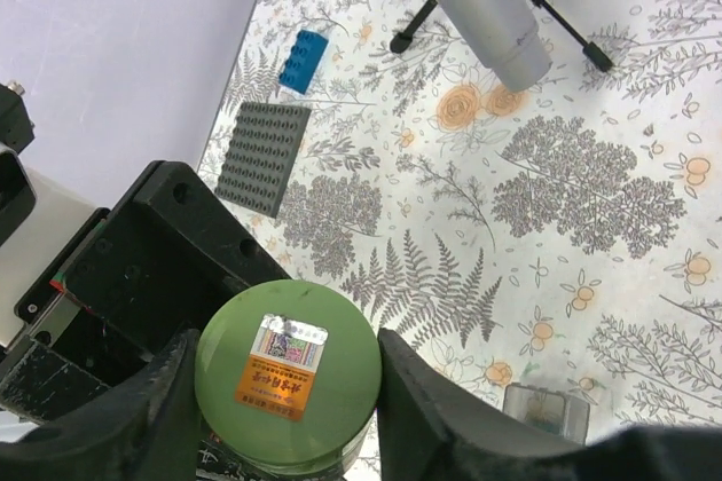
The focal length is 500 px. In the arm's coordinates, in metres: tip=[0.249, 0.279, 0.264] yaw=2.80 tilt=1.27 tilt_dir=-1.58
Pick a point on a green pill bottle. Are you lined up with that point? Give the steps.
Green pill bottle: at (289, 357)
Where the gripper would land if lowered vertically: (585, 373)
Gap right in the image ≈ 0.016 m (as if seen from straight overhead; perspective puts the point's pixel left of the landing spot)
Gap up in the image ≈ -0.007 m (as if seen from straight overhead; perspective puts the point's pixel above the landing spot)
Image right, in the arm's axes = (cos(yaw), sin(yaw)) = (cos(2.80), sin(2.80)) = (-0.942, 0.335)
Image up, in the arm's axes = (-sin(yaw), cos(yaw)) = (-0.335, -0.942)
Move = gap right * image right + gap up * image up = 0.016 * (-0.942, 0.335) + (-0.007) * (-0.335, -0.942) = (-0.013, 0.012) m
Goal = tip + move = (0.249, 0.279) + (-0.013, 0.012) = (0.236, 0.291) m
Distance to move = sqrt((-0.013)^2 + 0.012^2) = 0.018 m
Lined up (within 0.02 m)? 0.018 < 0.02, so yes
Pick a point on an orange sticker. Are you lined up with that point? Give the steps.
Orange sticker: at (275, 384)
Where the gripper would land if lowered vertically: (585, 373)
Gap right in the image ≈ 0.015 m (as if seen from straight overhead; perspective puts the point's pixel left of the landing spot)
Gap up in the image ≈ -0.014 m
Image right, in the arm's axes = (cos(yaw), sin(yaw)) = (cos(2.80), sin(2.80)) = (-0.942, 0.335)
Image up, in the arm's axes = (-sin(yaw), cos(yaw)) = (-0.335, -0.942)
Move = gap right * image right + gap up * image up = 0.015 * (-0.942, 0.335) + (-0.014) * (-0.335, -0.942) = (-0.009, 0.018) m
Goal = tip + move = (0.249, 0.279) + (-0.009, 0.018) = (0.240, 0.297) m
Distance to move = sqrt((-0.009)^2 + 0.018^2) = 0.02012 m
Lined up (within 0.02 m)? 0.02012 >= 0.02, so no
